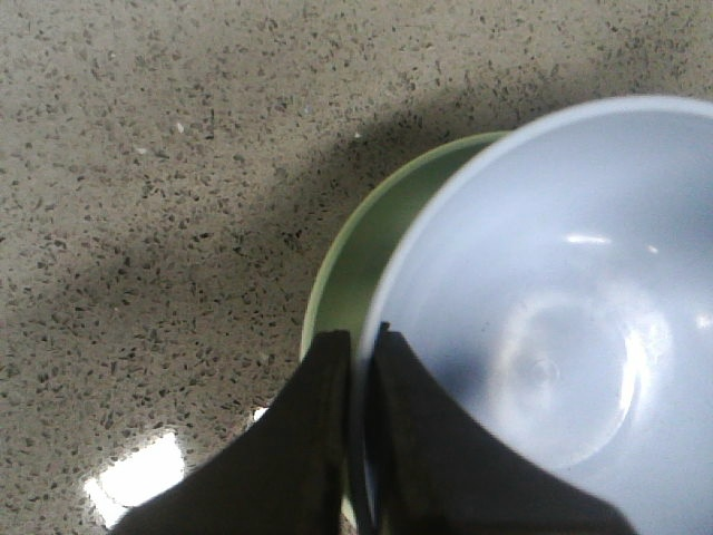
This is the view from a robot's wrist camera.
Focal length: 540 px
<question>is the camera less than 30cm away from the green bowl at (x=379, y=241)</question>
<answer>Yes.</answer>
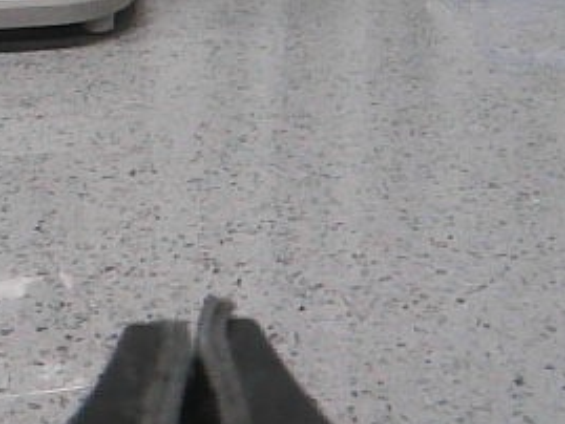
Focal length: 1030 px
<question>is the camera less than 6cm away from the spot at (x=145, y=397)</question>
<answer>No.</answer>
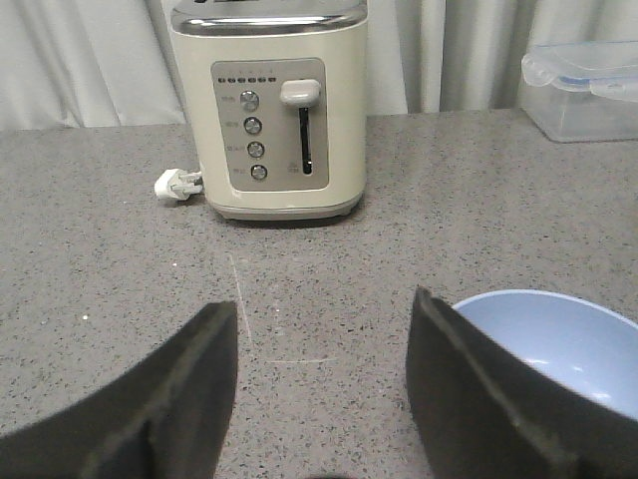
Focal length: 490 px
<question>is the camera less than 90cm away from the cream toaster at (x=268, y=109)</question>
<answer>Yes.</answer>
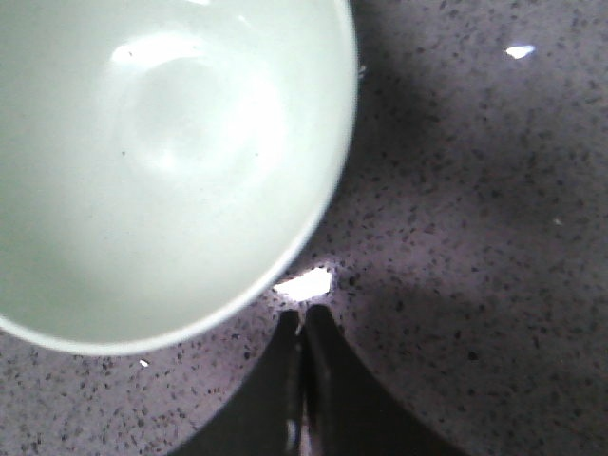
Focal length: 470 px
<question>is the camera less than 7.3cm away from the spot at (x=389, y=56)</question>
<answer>No.</answer>
